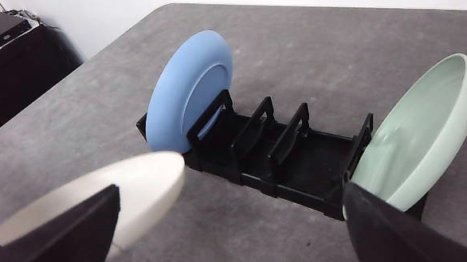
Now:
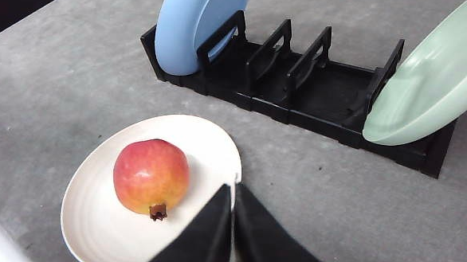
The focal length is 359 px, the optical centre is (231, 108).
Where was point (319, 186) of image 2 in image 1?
out of view
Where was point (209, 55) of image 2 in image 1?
[199, 135]
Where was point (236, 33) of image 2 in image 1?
[224, 108]
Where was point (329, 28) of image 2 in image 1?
[305, 104]
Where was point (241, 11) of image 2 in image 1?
[226, 90]
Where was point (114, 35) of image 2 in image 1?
[116, 113]
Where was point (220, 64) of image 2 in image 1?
[212, 139]
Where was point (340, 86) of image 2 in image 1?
[323, 154]
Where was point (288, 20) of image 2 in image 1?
[268, 97]
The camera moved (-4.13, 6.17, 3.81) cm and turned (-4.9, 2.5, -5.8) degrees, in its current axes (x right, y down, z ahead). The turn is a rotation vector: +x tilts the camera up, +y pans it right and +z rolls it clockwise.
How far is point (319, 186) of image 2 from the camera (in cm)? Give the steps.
In image 1: out of view, so can't triangulate
Estimated depth ≈ 38.1 cm
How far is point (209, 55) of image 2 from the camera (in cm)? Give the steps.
In image 1: (199, 135)
Lens distortion: small
Without the rotation = (199, 135) rotated by (4.9, -2.5, 5.8) degrees = (182, 100)
Shift in y = 100 − 55 = 45 px
Pixels from centre = 100 − 108 = -8 px
Depth = (focal length × move down − pixels from centre × move ahead) / shift = (359 × 6.17 − (-8) × 3.81) / 45 = (2215.03 − (-30.48)) / 45 = 2245.51 / 45 = 49.9 cm
